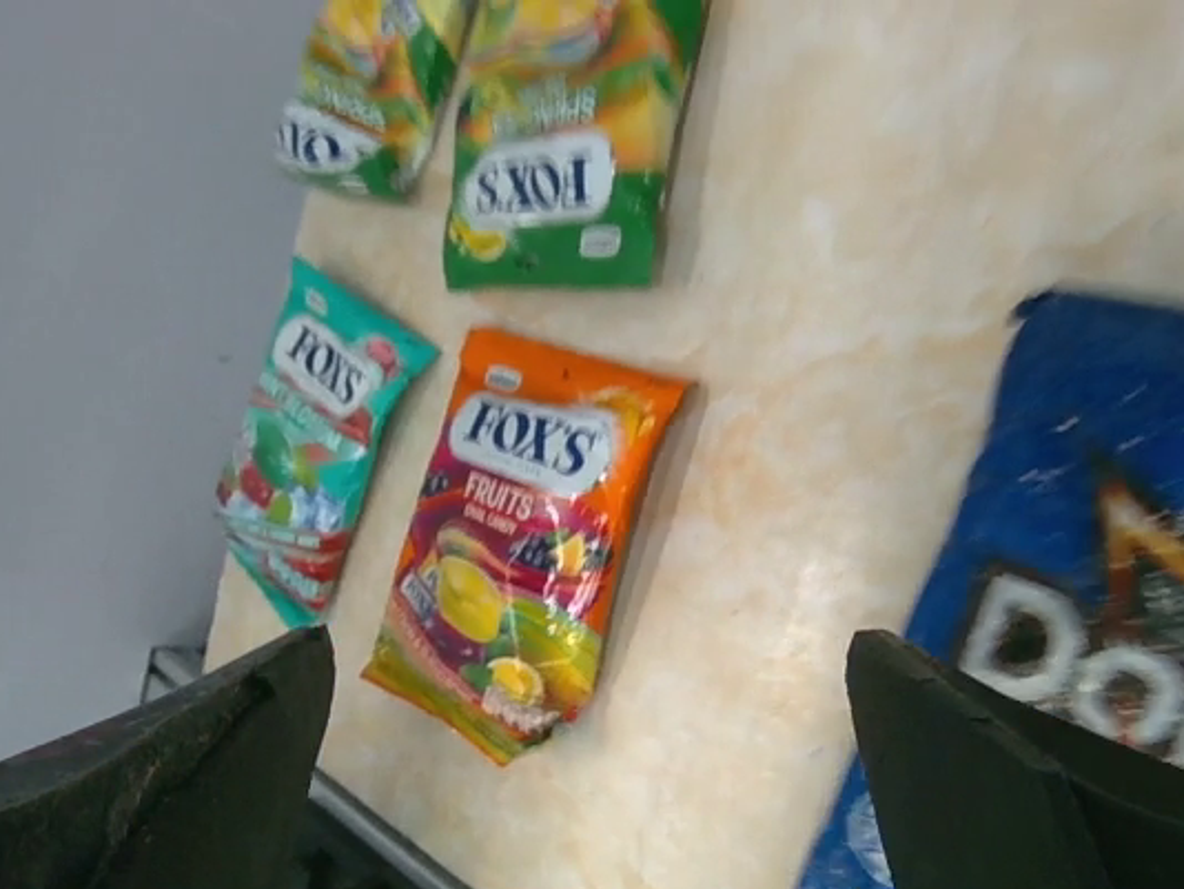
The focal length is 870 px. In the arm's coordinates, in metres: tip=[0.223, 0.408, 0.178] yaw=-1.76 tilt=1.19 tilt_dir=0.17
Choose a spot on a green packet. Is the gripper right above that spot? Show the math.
Green packet: at (570, 111)
Where the gripper would land: (932, 677)
Gap right in the picture: about -0.118 m
Gap up in the picture: about 0.229 m
Picture right, in the arm's axes = (cos(yaw), sin(yaw)) = (cos(-1.76), sin(-1.76)) = (-0.188, -0.982)
Picture up, in the arm's axes = (-sin(yaw), cos(yaw)) = (0.982, -0.188)
Move = gap right * picture right + gap up * picture up = -0.118 * (-0.188, -0.982) + 0.229 * (0.982, -0.188) = (0.247, 0.073) m
Target = tip + move = (0.223, 0.408) + (0.247, 0.073) = (0.470, 0.481) m
Distance to move = sqrt(0.247^2 + 0.073^2) = 0.258 m
Lined up (within 0.02 m)? 0.258 >= 0.02, so no
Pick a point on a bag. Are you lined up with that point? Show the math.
Bag: at (519, 526)
Where the gripper would land: (932, 677)
Gap right in the picture: about -0.155 m
Gap up in the picture: about 0.062 m
Picture right, in the arm's axes = (cos(yaw), sin(yaw)) = (cos(-1.76), sin(-1.76)) = (-0.188, -0.982)
Picture up, in the arm's axes = (-sin(yaw), cos(yaw)) = (0.982, -0.188)
Move = gap right * picture right + gap up * picture up = -0.155 * (-0.188, -0.982) + 0.062 * (0.982, -0.188) = (0.090, 0.141) m
Target = tip + move = (0.223, 0.408) + (0.090, 0.141) = (0.313, 0.549) m
Distance to move = sqrt(0.090^2 + 0.141^2) = 0.167 m
Lined up (within 0.02 m)? 0.167 >= 0.02, so no
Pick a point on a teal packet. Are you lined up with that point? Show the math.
Teal packet: at (293, 482)
Where the gripper would land: (932, 677)
Gap right in the picture: about -0.327 m
Gap up in the picture: about 0.106 m
Picture right, in the arm's axes = (cos(yaw), sin(yaw)) = (cos(-1.76), sin(-1.76)) = (-0.188, -0.982)
Picture up, in the arm's axes = (-sin(yaw), cos(yaw)) = (0.982, -0.188)
Move = gap right * picture right + gap up * picture up = -0.327 * (-0.188, -0.982) + 0.106 * (0.982, -0.188) = (0.166, 0.301) m
Target = tip + move = (0.223, 0.408) + (0.166, 0.301) = (0.389, 0.709) m
Distance to move = sqrt(0.166^2 + 0.301^2) = 0.344 m
Lined up (within 0.02 m)? 0.344 >= 0.02, so no
